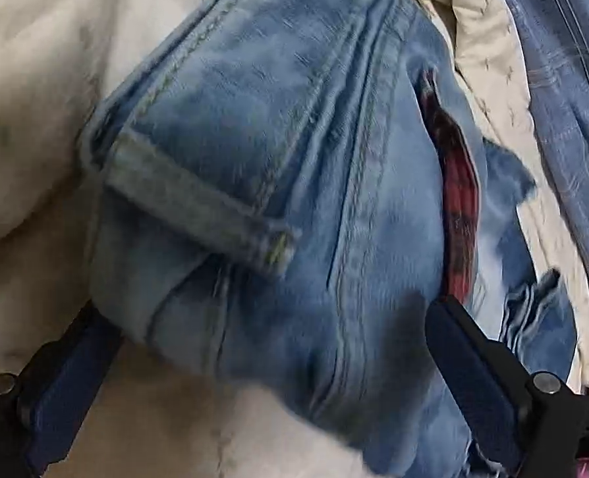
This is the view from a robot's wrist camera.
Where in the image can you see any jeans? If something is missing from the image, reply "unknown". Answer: 273,145
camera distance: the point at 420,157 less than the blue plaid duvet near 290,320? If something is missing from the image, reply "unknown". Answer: unknown
